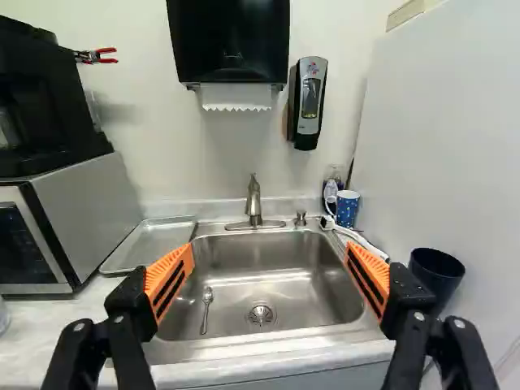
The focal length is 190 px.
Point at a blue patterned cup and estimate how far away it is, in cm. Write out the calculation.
Pixel: (347, 210)
Opposite edges: (338, 224), (343, 190)
Apparent size = sqrt((343 - 338)^2 + (224 - 190)^2) = 34 px
Physical size ≈ 13.9 cm
Depth = focal length * physical size / apparent size = 190 * 13.9 / 34 = 77.7 cm
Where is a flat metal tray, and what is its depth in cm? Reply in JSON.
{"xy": [149, 244], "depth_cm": 71.2}
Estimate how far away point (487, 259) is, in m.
0.34
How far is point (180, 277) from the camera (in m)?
0.16
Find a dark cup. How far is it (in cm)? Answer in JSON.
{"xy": [437, 276], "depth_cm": 34.7}
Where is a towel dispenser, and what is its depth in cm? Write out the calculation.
Pixel: (229, 41)
Opposite edges: (171, 42), (288, 42)
Apparent size = 288 - 171 = 117 px
Physical size ≈ 28.9 cm
Depth = focal length * physical size / apparent size = 190 * 28.9 / 117 = 46.9 cm
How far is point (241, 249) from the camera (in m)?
0.80
